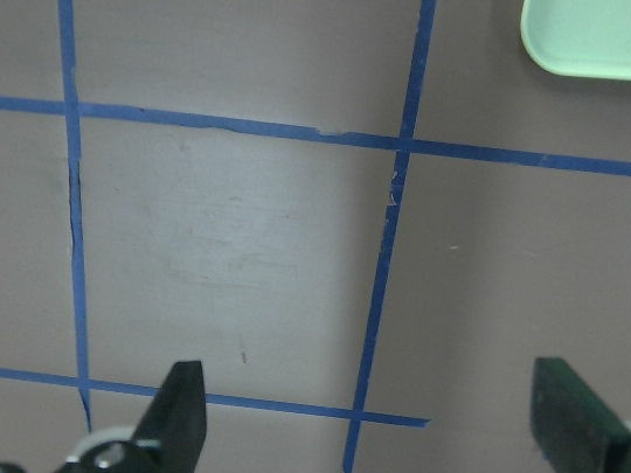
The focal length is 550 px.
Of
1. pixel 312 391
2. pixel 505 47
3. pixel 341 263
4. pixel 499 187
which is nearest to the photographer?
pixel 505 47

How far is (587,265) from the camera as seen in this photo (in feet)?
1.347

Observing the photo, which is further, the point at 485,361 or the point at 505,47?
the point at 485,361

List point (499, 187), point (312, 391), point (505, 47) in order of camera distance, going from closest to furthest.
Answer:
point (505, 47) < point (499, 187) < point (312, 391)

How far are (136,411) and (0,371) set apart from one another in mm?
120

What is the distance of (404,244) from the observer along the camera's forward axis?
0.413m

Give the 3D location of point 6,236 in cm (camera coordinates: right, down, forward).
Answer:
(-23.9, 0.0, 42.8)

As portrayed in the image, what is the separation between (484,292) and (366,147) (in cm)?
14.7

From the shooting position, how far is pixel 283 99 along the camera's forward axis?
1.253 ft

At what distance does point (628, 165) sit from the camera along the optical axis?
383 mm

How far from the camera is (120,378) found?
1.532 feet

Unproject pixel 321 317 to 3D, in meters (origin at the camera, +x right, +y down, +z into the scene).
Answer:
(0.005, 0.064, 0.437)

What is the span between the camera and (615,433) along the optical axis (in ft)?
0.346

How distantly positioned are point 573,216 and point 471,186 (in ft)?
0.261

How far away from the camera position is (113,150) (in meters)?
0.400

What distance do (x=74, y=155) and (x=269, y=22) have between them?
172 mm

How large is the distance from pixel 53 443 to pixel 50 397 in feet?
0.166

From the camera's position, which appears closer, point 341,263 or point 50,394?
point 341,263

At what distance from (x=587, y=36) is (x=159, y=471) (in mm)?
372

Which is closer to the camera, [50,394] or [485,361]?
[485,361]

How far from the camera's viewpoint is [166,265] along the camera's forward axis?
1.402ft

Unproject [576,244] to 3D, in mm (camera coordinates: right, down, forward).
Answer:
(196, 6, 405)

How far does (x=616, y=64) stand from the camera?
0.359 meters
